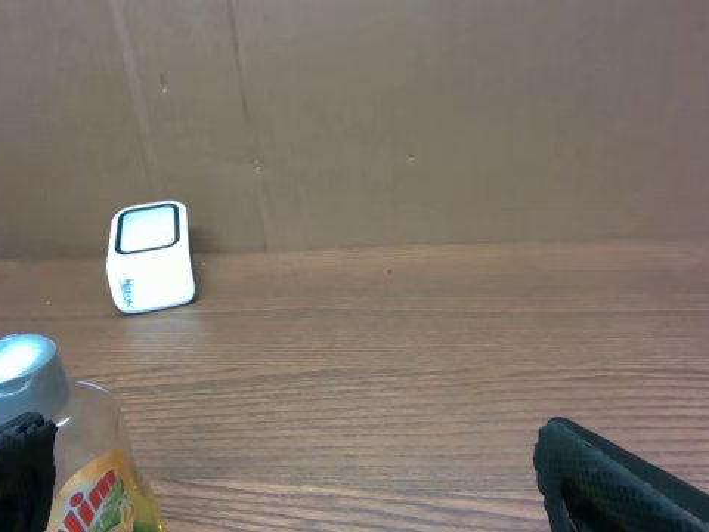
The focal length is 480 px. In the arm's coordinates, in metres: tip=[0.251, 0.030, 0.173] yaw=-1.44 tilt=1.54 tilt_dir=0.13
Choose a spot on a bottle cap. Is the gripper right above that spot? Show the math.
Bottle cap: pixel (14, 376)
Going straight down, the gripper lands: below the picture
Error right in the picture ≈ -0.116 m
Error up in the picture ≈ 0.073 m
Picture right, in the arm's axes = (cos(yaw), sin(yaw)) = (cos(-1.44), sin(-1.44)) = (0.130, -0.991)
Picture up, in the arm's axes = (-sin(yaw), cos(yaw)) = (0.991, 0.130)
Move = error right × picture right + error up × picture up = -0.116 × (0.130, -0.991) + 0.073 × (0.991, 0.130) = (0.057, 0.124) m
Goal = tip + move = (0.251, 0.030) + (0.057, 0.124) = (0.308, 0.154) m
Length of the move = √(0.057² + 0.124²) = 0.136 m
Lined up (within 0.02 m)? 0.136 ≥ 0.02, so no
